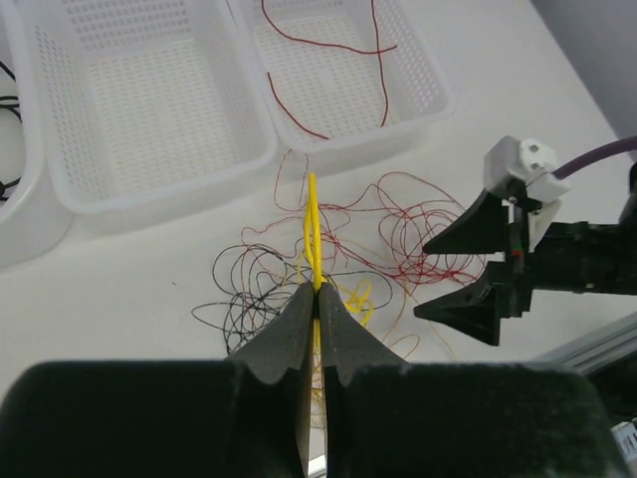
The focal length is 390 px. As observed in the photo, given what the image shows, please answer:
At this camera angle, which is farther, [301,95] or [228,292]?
[301,95]

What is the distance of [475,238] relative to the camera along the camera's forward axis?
38.0 centimetres

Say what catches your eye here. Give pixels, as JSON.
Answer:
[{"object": "yellow cable", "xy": [314, 214]}]

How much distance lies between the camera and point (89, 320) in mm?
513

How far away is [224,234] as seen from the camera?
22.23 inches

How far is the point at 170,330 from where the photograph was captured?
0.519m

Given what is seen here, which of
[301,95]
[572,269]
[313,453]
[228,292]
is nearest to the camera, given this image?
[313,453]

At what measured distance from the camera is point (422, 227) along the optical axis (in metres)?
0.599

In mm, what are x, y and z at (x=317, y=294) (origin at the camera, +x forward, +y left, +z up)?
(128, -3, -15)

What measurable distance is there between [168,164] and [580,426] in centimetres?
61.3

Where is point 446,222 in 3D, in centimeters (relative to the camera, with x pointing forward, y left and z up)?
(60.7, -21.8, 4.1)

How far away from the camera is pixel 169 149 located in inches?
23.15

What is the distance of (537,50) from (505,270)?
2.225ft

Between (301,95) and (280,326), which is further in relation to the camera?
(301,95)

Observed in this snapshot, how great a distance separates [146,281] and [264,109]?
281 millimetres

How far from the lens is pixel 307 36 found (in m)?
0.677

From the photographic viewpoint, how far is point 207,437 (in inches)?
1.17

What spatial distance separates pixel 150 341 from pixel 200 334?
0.063 m
